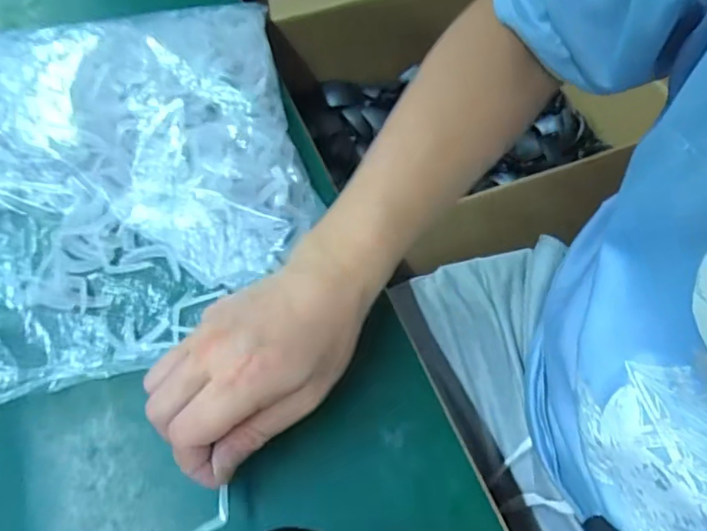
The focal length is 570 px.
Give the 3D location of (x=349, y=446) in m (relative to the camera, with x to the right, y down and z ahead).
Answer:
(-0.002, 0.112, 0.363)

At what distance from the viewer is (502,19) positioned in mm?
347

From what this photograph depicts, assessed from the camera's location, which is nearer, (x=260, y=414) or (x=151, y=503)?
(x=260, y=414)

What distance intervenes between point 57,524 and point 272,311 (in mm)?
175

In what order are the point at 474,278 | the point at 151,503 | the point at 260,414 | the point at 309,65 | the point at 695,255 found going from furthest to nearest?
the point at 309,65 → the point at 474,278 → the point at 151,503 → the point at 260,414 → the point at 695,255

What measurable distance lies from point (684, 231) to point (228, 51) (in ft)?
1.33

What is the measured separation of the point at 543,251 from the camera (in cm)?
50.9

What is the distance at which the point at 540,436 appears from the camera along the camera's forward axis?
0.43m

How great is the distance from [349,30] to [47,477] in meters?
0.63

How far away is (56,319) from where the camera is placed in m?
0.40

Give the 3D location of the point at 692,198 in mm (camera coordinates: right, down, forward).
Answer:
(164, -32, 271)

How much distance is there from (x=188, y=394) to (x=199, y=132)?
23.2 cm

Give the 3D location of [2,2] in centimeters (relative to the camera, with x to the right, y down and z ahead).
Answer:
(-38.0, -28.6, 62.5)

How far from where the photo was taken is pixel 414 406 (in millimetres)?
376

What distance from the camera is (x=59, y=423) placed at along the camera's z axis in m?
0.38

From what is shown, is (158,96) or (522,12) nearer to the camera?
(522,12)

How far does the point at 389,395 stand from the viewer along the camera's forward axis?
1.255 ft

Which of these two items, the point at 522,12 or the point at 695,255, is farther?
the point at 522,12

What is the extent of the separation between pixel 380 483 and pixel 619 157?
44.0 centimetres

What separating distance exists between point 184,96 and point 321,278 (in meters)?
0.23

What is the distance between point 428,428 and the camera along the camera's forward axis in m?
0.37

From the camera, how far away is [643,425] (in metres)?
0.32

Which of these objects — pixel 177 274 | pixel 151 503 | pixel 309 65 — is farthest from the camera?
pixel 309 65
